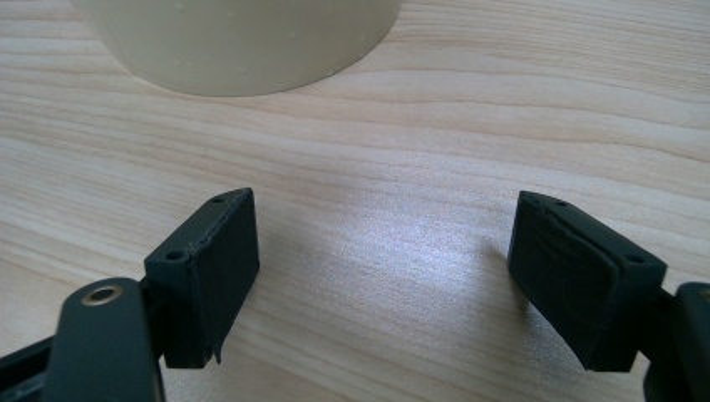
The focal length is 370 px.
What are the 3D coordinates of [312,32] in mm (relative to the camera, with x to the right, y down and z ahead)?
(-14, -55, 118)

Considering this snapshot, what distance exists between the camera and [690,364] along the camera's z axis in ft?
0.169

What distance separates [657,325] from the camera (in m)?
0.060

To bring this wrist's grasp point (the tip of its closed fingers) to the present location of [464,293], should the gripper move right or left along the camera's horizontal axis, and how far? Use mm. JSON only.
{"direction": "right", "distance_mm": 21}

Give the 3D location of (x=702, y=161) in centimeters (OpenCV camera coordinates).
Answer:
(11.7, -1.3, 12.1)

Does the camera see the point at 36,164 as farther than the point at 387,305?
Yes

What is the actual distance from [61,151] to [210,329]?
0.099 m

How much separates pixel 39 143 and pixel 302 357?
0.115m

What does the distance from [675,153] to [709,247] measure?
3.4cm

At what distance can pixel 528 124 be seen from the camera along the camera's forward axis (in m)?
0.128

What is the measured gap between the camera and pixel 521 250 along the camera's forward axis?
0.086 meters

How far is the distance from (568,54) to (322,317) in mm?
139

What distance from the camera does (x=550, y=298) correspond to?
0.077 meters

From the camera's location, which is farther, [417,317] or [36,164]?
[36,164]

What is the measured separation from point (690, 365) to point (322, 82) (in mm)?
124

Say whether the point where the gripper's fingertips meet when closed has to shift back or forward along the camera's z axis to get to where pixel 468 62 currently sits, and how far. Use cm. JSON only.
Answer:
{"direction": "forward", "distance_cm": 3.0}

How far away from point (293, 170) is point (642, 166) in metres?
0.115

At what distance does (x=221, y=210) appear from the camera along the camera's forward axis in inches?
3.01

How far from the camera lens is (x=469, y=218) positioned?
0.362 feet

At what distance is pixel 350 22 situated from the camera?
12.5 centimetres

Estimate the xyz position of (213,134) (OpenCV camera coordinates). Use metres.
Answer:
(-0.048, -0.023, 0.124)

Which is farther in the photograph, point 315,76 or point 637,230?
point 315,76

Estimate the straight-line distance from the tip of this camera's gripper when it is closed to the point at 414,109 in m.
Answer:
0.045

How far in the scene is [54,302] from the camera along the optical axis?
9.8cm

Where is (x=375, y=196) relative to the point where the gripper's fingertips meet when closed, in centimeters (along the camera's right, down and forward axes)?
(-0.2, -0.8, 0.1)
